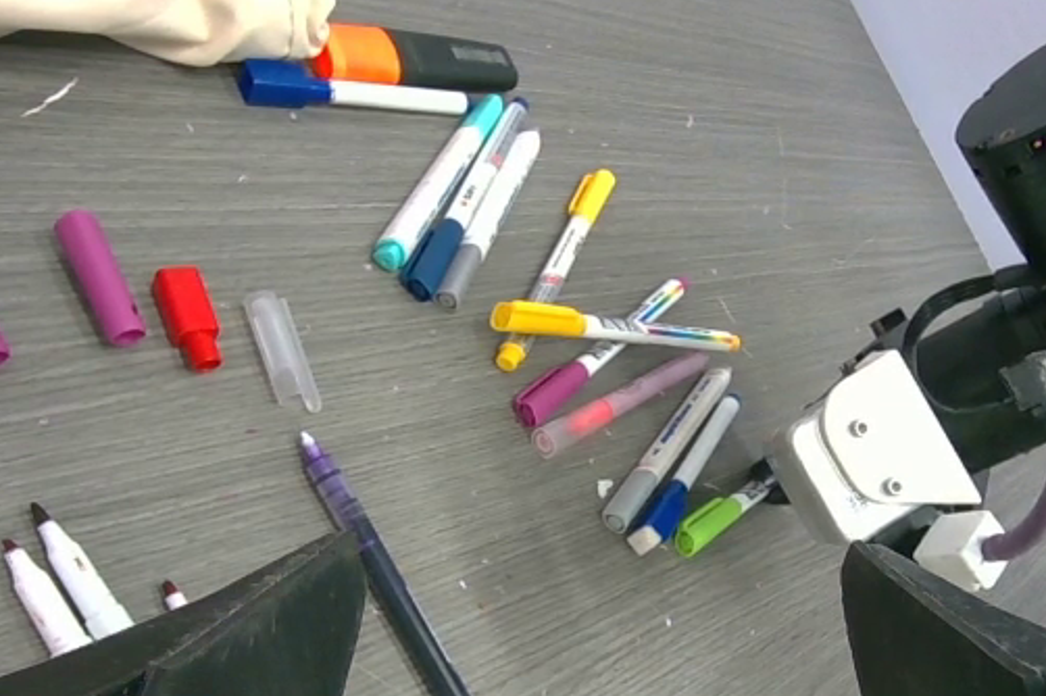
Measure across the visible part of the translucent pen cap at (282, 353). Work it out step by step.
Actual size ≈ 4.0 cm
Opposite edges: (261, 293), (300, 403)
Size in pixels = √((300 − 261)² + (403 − 293)²) = 117 px
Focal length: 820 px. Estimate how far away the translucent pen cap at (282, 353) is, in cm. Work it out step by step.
Distance from the camera = focal length × actual size / size in pixels = 820 × 4.0 / 117 = 28.0 cm
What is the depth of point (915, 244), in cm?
63.1
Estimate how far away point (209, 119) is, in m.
0.30
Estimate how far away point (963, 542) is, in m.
0.23
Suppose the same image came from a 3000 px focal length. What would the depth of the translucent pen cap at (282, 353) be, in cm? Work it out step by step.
Distance from the camera = focal length × actual size / size in pixels = 3000 × 4.0 / 117 = 102.6 cm
